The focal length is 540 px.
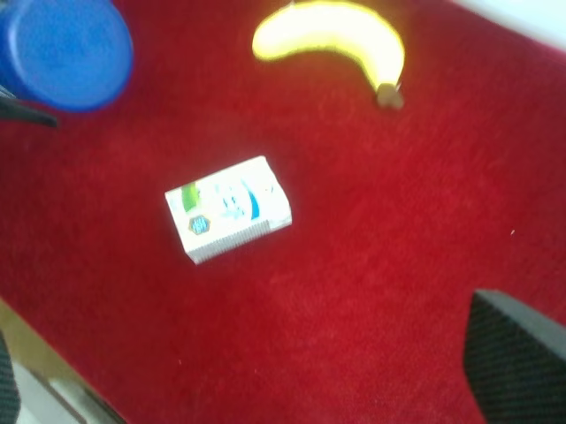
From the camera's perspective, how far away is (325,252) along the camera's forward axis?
1.790 ft

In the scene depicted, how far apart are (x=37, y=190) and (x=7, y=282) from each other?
0.342 ft

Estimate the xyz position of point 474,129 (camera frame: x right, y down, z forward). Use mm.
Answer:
(200, -101, 586)

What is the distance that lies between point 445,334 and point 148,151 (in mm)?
365

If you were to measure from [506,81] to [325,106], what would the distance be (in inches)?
7.90

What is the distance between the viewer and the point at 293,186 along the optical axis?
0.576m

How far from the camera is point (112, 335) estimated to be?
1.728 feet

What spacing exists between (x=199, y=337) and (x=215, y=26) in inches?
15.04

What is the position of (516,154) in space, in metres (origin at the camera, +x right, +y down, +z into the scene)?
(0.238, -0.072, 0.571)

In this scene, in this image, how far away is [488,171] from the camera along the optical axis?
566mm

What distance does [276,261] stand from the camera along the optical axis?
54.4cm

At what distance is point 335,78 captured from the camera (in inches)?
24.68

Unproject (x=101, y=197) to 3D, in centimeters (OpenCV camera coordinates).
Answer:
(-20.1, -2.8, 58.6)

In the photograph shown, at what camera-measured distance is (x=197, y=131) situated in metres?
0.611

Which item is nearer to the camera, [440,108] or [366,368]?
[366,368]

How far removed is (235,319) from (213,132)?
21.6 centimetres

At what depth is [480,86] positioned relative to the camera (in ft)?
1.990

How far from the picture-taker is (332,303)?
0.524 meters

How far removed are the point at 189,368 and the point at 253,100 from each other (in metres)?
0.304

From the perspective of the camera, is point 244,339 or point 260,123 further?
point 260,123
